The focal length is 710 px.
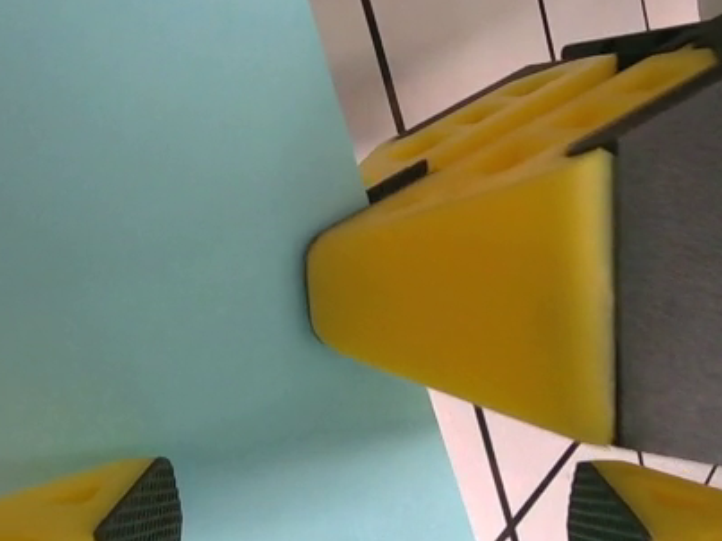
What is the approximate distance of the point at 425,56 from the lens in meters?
0.22

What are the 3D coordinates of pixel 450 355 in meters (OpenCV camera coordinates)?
(0.011, 0.010, 0.088)

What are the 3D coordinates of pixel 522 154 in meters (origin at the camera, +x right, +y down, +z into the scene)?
(0.020, -0.015, 0.088)

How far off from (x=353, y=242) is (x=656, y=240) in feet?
0.12

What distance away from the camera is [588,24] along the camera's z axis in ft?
0.97

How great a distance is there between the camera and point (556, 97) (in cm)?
10.9

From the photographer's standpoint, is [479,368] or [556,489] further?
[556,489]

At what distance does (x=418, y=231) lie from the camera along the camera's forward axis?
0.09m

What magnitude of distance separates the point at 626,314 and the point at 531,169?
2.0 cm

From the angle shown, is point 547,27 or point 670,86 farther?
point 547,27

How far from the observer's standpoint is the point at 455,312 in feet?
0.28

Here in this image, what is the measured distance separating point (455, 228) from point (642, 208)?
21 millimetres

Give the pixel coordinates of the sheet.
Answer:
(63,156)

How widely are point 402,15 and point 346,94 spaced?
3.7 cm

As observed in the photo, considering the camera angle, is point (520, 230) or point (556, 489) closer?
point (520, 230)

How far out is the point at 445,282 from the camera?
8.5 centimetres

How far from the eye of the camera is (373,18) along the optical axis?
0.20 m

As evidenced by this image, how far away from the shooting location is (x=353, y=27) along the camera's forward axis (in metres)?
0.20
